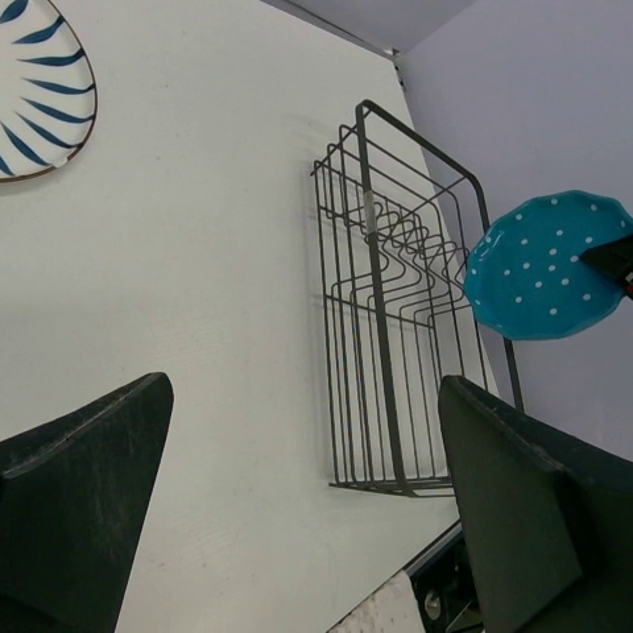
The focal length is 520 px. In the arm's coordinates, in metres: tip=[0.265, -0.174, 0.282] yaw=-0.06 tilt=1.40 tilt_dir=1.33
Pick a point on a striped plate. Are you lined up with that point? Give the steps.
Striped plate: at (3, 98)
Going straight down, the gripper lands at: (15, 478)
Offset right in the picture ≈ -0.075 m
Offset up in the picture ≈ 0.259 m
Picture right, in the arm's axes = (cos(yaw), sin(yaw)) = (cos(-0.06), sin(-0.06)) = (0.998, -0.060)
Picture up, in the arm's axes = (-sin(yaw), cos(yaw)) = (0.060, 0.998)
Move = offset right × picture right + offset up × picture up = -0.075 × (0.998, -0.060) + 0.259 × (0.060, 0.998) = (-0.059, 0.263) m
Goal = tip + move = (0.265, -0.174) + (-0.059, 0.263) = (0.206, 0.089) m
Distance to move = √((-0.059)² + 0.263²) = 0.270 m
Lined up (within 0.02 m)? 0.270 ≥ 0.02, so no
